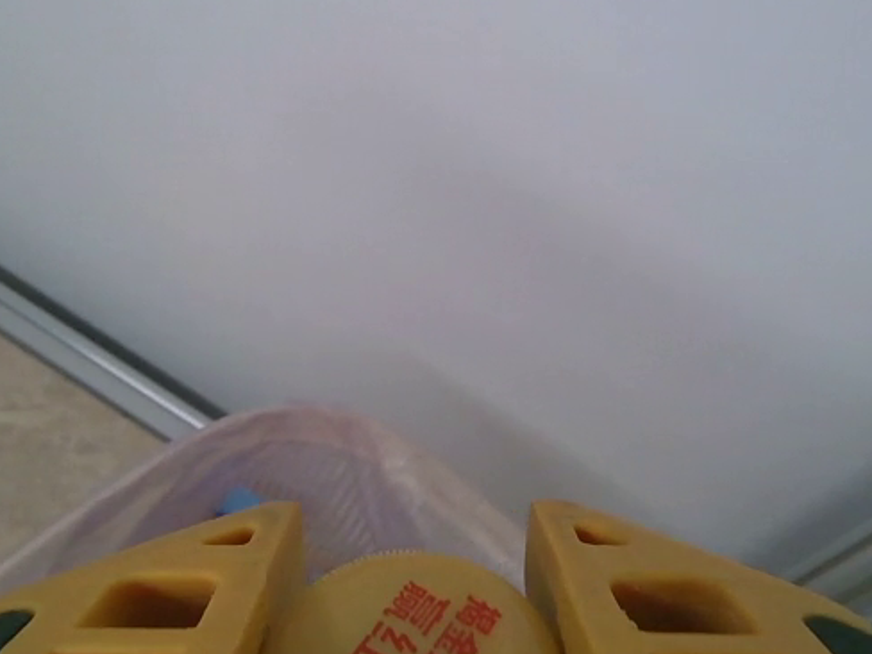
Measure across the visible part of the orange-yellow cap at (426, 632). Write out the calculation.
Actual size ≈ 2.7 cm
Opposite edges: (279, 632), (547, 632)
Apparent size = 547 - 279 = 268 px
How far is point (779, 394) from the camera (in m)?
0.493
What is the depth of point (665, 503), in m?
0.576
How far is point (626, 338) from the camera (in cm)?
51.6
